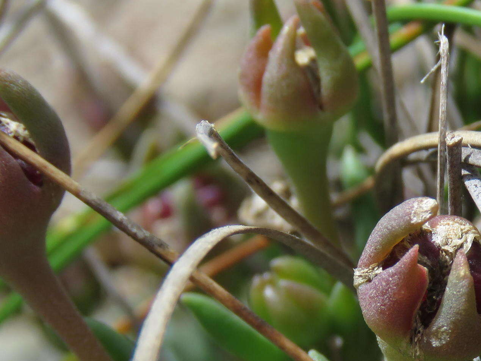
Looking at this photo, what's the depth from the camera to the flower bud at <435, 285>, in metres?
0.064 m
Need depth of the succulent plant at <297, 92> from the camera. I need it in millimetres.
77 mm
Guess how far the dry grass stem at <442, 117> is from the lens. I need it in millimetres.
72 mm
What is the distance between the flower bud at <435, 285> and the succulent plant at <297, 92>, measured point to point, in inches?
0.8 in
